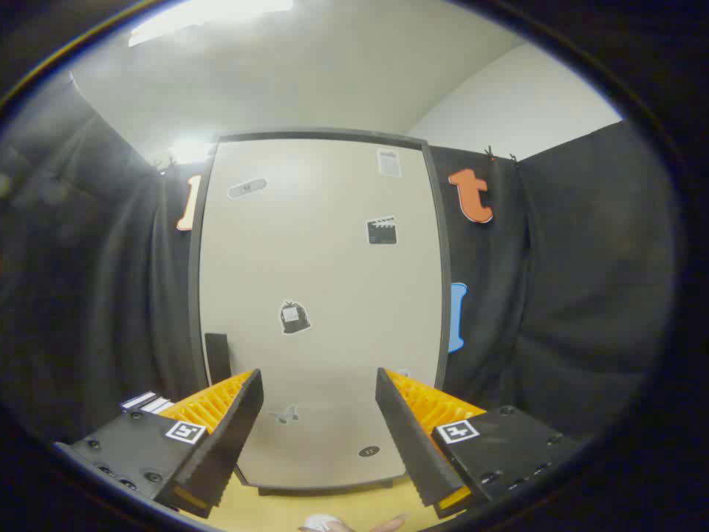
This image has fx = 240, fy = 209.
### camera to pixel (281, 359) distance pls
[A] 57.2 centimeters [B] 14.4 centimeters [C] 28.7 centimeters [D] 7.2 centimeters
[C] 28.7 centimeters

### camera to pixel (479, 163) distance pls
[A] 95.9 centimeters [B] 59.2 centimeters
[A] 95.9 centimeters

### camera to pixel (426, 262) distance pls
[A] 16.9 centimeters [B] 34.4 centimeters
[B] 34.4 centimeters

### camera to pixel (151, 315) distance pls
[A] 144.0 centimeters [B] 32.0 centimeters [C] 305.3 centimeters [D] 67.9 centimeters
[D] 67.9 centimeters

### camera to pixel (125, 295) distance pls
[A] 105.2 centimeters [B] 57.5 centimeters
[B] 57.5 centimeters

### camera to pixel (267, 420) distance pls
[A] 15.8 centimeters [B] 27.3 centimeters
[B] 27.3 centimeters

